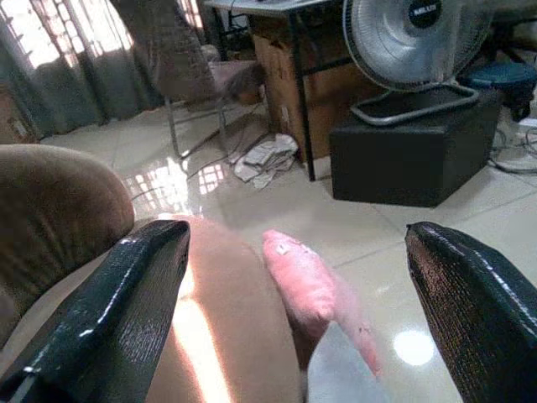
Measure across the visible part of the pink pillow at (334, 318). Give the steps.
Actual span ≈ 37.2 cm
Opposite edges: (263, 248), (378, 362)
Apparent span = √((378 - 263)² + (362 - 248)²) = 162 px
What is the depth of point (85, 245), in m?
0.728
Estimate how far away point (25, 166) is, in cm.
65.4
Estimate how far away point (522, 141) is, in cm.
141.3
